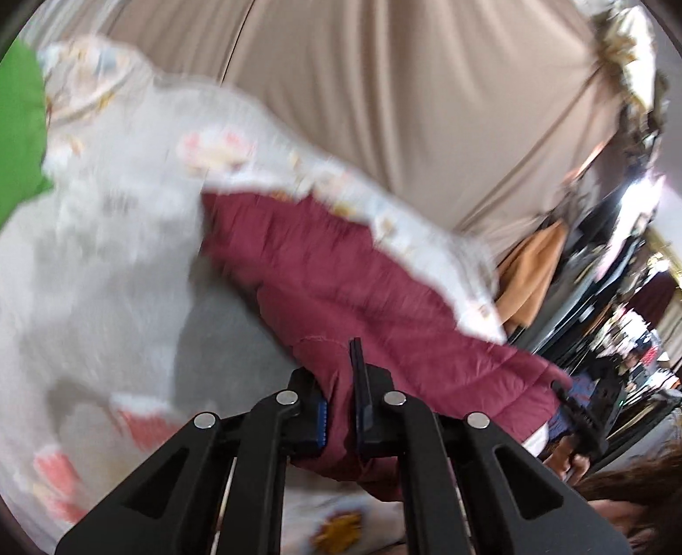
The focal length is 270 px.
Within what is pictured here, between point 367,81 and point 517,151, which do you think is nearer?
point 367,81

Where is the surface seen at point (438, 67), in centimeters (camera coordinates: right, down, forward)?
(24.7, -52.9, 49.3)

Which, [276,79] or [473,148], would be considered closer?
[276,79]

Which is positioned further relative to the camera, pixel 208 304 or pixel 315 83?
pixel 315 83

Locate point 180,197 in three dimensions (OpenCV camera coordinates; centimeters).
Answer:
(-25.3, -12.5, 35.6)

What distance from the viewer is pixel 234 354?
0.26 meters

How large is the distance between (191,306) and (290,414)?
0.23 metres

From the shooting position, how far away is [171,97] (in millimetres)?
429

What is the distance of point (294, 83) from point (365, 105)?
19.1 cm

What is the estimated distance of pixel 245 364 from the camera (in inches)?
10.15

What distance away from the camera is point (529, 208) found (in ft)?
2.84

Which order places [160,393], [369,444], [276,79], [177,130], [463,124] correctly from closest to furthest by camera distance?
[369,444] < [160,393] < [177,130] < [276,79] < [463,124]

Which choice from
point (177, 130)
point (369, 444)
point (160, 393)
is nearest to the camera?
point (369, 444)

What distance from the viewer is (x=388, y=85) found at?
54.4cm

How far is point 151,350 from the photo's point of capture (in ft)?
0.66

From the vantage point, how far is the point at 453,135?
0.66 metres

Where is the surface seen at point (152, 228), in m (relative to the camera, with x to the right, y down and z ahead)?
(-0.246, -0.064, 0.286)

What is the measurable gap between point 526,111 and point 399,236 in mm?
607

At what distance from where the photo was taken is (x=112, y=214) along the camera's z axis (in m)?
0.25

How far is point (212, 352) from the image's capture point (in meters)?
0.24

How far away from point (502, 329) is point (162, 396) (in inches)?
47.96

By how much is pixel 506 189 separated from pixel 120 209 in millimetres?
1081

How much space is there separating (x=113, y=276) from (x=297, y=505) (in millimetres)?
291
